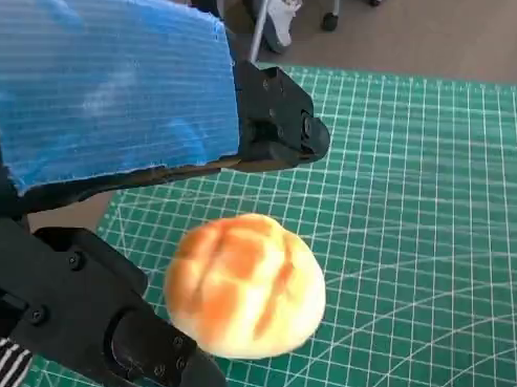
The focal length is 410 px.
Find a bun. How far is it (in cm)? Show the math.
Location: (244, 285)
Edges: (232, 217), (256, 358)
Span in pixels = √((256 - 232)² + (358 - 217)²) = 143 px
Physical span ≈ 6.7 cm
Depth = focal length · physical span / span in pixels = 410 · 6.7 / 143 = 19.2 cm
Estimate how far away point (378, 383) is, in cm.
19.6
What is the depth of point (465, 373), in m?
0.19
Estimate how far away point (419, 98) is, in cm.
28.3
